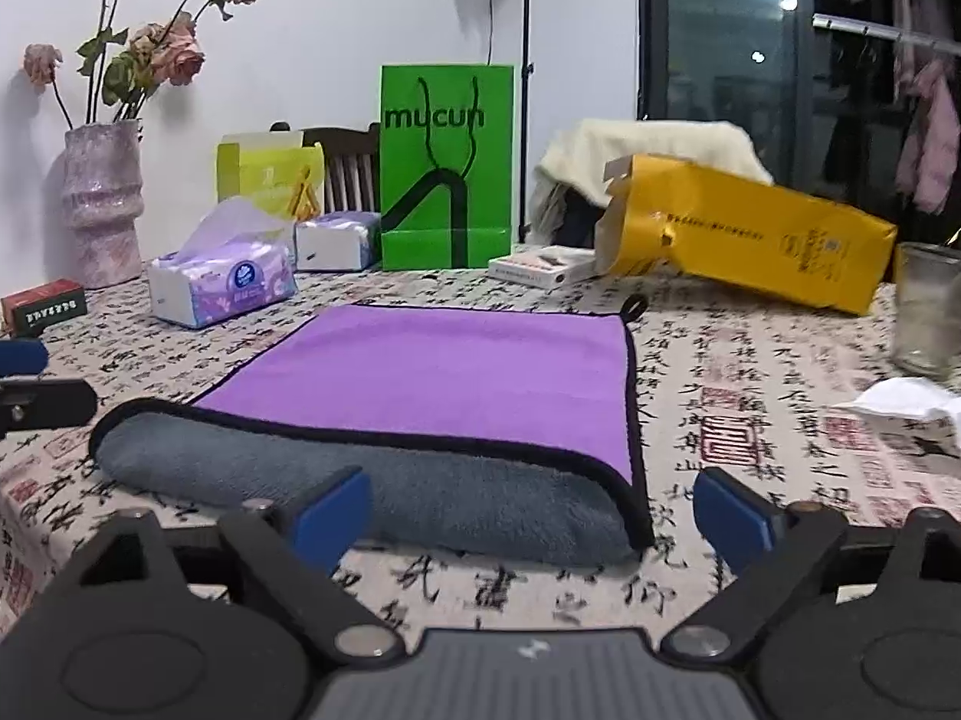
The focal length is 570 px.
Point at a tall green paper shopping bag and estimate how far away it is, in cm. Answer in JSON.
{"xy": [448, 165], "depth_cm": 68.9}
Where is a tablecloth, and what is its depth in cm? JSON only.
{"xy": [762, 416], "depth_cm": 34.3}
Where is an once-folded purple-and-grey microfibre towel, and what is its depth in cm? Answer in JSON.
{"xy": [451, 401], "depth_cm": 34.9}
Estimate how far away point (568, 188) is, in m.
1.526
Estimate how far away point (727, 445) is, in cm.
31.0
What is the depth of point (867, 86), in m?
2.671
